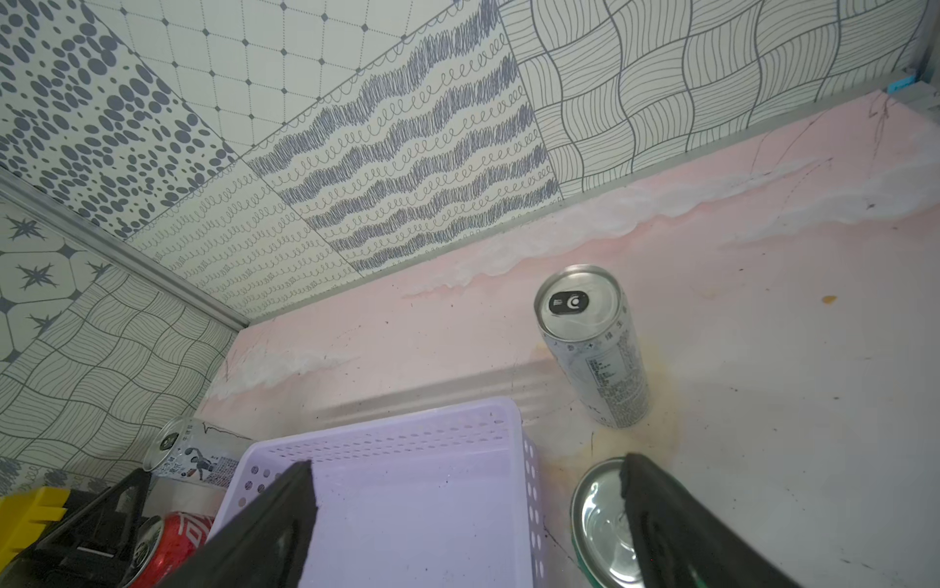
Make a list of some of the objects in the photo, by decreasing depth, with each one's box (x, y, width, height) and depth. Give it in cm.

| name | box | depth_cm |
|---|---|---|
| white can | [142, 416, 112, 72] | 35.4 |
| white plastic basket | [210, 398, 335, 190] | 32.2 |
| silver soda can | [534, 265, 115, 163] | 20.0 |
| green can | [570, 458, 73, 130] | 16.0 |

